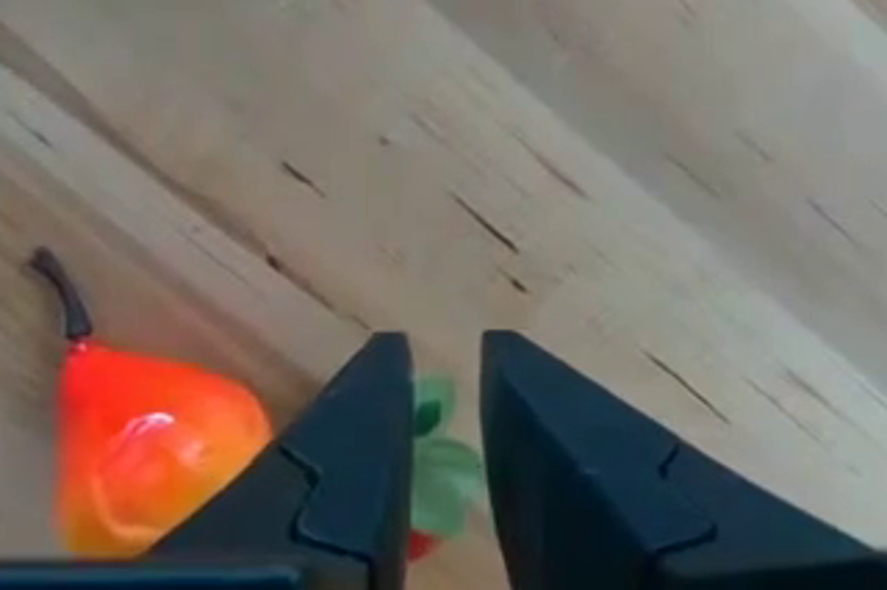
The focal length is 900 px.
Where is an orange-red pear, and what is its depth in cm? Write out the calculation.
Pixel: (134, 463)
Opposite edges: (59, 405), (244, 386)
Span in the image = √((244 − 59)² + (405 − 386)²) = 186 px
Real span ≈ 2.6 cm
Distance = focal length × real span ÷ span in the image = 900 × 2.6 ÷ 186 = 12.6 cm
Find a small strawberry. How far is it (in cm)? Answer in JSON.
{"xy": [433, 414], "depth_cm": 14.4}
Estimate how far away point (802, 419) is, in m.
0.151
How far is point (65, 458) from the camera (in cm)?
12.3
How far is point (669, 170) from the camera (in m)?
0.142
